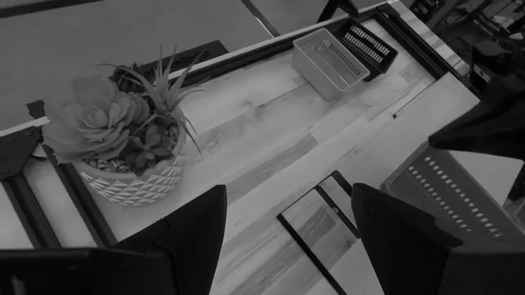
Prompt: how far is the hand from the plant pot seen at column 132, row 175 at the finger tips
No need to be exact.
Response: 231 mm from the fingertips.

